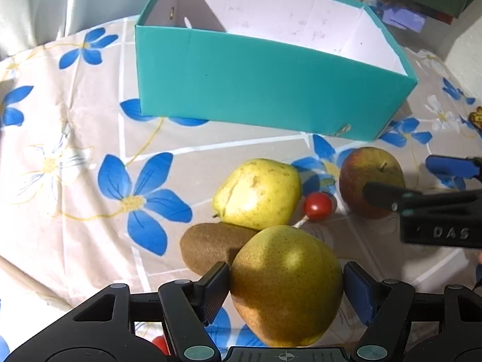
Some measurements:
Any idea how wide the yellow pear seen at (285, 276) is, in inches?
Around 2.1 in, I'd say.

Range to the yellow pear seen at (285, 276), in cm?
Its depth is about 11.7 cm.

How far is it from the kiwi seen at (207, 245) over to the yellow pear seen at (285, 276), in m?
approx 0.095 m

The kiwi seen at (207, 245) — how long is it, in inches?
Around 2.2 in, longest side.

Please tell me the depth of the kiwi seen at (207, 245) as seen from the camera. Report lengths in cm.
19.6 cm.

